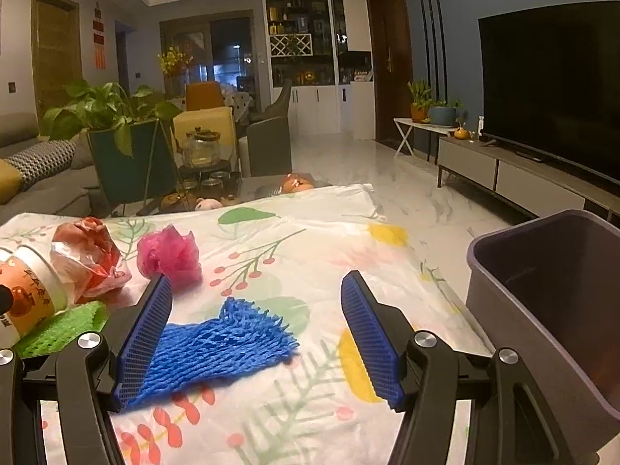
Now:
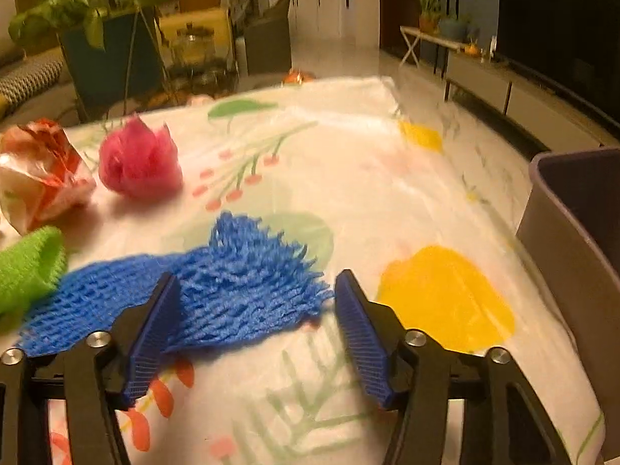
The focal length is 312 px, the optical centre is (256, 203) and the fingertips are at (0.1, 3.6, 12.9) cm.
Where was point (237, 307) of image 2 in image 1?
[238, 355]
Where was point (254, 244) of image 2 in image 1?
[250, 317]
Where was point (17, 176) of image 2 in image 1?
[71, 262]
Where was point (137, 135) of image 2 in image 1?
[171, 239]
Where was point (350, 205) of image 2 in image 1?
[324, 290]
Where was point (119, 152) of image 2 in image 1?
[155, 250]
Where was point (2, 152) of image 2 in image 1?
[57, 240]
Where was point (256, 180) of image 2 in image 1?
[257, 275]
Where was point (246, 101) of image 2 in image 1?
[249, 209]
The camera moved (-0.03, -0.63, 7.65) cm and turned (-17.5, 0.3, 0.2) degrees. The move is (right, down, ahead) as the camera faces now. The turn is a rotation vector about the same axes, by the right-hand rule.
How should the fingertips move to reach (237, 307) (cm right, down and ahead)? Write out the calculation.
In image 1: (238, 355)
Lens distortion: too large to triangulate
Estimated depth: about 12.0 cm
Right of the camera = (x - centre x) * depth / focal length = (237 - 256) * 12.0 / 312 = -0.7 cm
Down from the camera = (y - centre y) * depth / focal length = (307 - 203) * 12.0 / 312 = 4.0 cm
From the fingertips = (right, down, depth) - fingertips = (-0.7, 4.0, 12.0) - (0.1, 3.6, 12.9) = (-0.8, 0.4, -0.9) cm
Between the fingers? yes
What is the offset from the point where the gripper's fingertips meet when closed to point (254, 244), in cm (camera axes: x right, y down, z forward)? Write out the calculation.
In image 1: (250, 317)
Lens distortion: too large to triangulate
Estimated depth: about 13.9 cm
Right of the camera = (x - centre x) * depth / focal length = (254 - 256) * 13.9 / 312 = -0.1 cm
Down from the camera = (y - centre y) * depth / focal length = (244 - 203) * 13.9 / 312 = 1.8 cm
From the fingertips = (right, down, depth) - fingertips = (-0.1, 1.8, 13.9) - (0.1, 3.6, 12.9) = (-0.2, -1.8, 1.0) cm
Between the fingers? maybe
